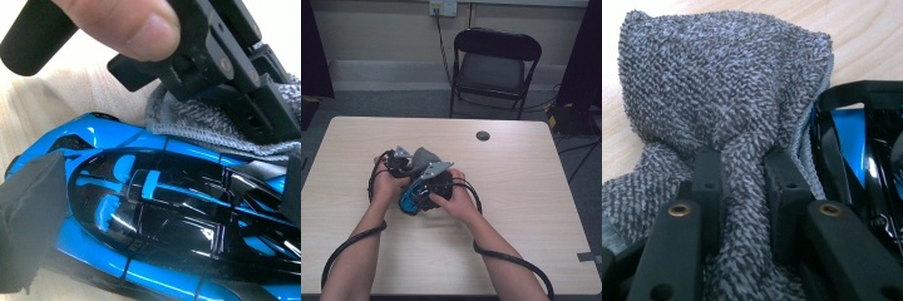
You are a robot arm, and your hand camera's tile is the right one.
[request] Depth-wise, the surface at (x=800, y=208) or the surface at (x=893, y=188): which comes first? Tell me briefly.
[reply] That would be the surface at (x=800, y=208).
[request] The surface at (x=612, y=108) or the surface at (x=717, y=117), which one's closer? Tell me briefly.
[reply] The surface at (x=717, y=117), I think.
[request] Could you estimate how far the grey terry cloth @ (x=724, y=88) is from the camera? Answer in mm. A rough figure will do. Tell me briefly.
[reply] Roughly 84 millimetres.
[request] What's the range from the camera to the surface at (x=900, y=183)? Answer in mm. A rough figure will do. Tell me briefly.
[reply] Depth: 93 millimetres.
